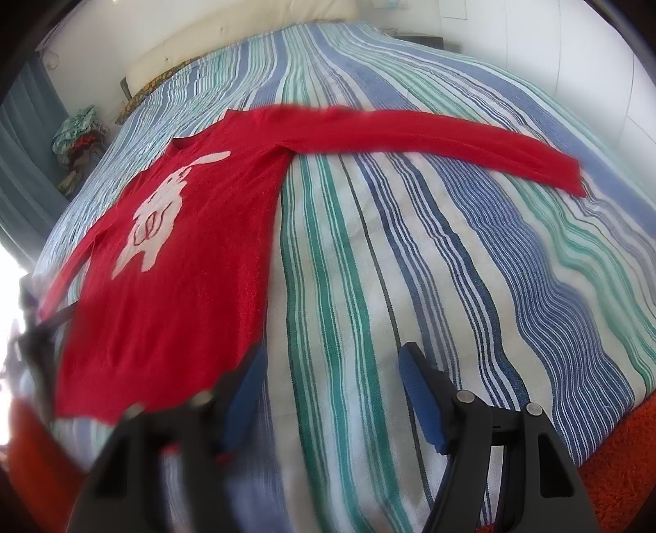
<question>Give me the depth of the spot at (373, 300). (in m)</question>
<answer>Roughly 0.14 m.</answer>
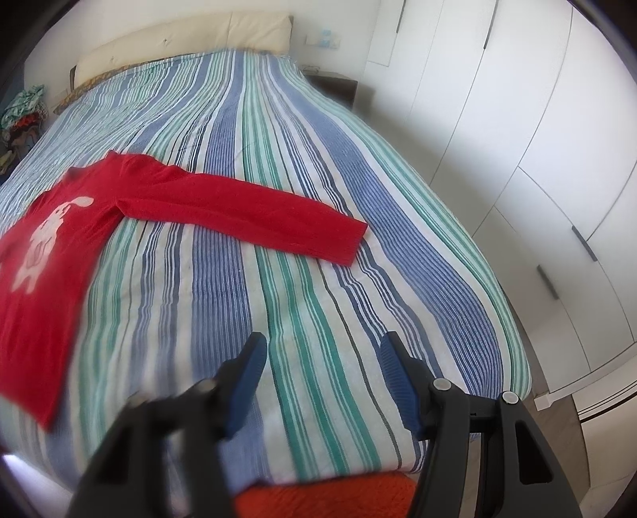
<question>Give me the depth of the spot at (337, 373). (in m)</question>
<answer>Roughly 0.16 m.</answer>
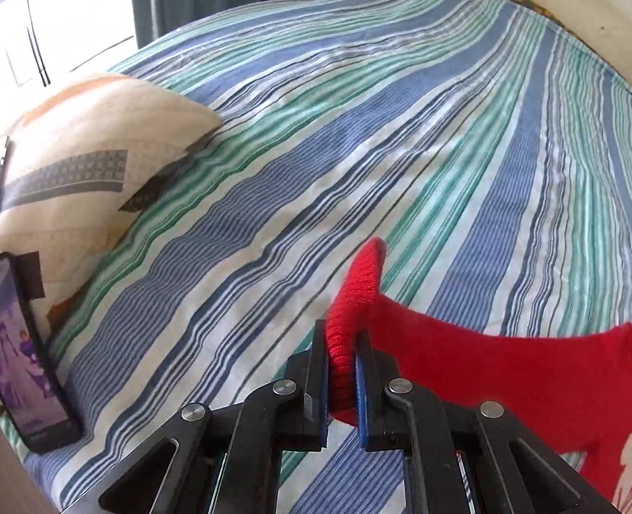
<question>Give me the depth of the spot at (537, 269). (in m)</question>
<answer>Roughly 0.23 m.</answer>
